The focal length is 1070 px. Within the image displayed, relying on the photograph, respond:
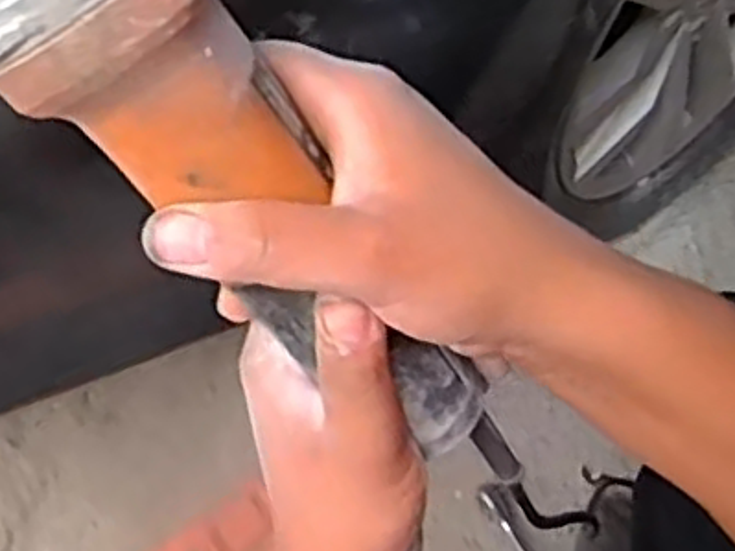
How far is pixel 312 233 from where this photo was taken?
325mm

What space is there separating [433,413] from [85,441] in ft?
2.288

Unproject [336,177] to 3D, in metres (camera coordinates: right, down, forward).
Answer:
(-0.009, -0.032, 0.351)

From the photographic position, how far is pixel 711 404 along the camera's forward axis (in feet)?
1.200

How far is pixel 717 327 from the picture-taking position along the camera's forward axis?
36.4 cm

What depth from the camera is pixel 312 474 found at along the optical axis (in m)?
0.379

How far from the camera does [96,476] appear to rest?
1002 millimetres

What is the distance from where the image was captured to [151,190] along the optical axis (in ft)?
1.114

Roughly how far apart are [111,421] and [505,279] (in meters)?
0.747

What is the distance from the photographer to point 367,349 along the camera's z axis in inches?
13.85

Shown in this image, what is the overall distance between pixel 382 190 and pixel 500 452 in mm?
153

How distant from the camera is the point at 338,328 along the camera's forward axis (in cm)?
35.1

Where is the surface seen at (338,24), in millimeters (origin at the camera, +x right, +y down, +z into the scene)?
(-13, -117, 507)

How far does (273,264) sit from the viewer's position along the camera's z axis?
0.327 m

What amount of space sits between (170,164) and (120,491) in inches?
28.39

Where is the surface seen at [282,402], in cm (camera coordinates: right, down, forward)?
(-3.0, 4.7, 39.2)

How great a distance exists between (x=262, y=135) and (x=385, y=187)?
4.1 cm
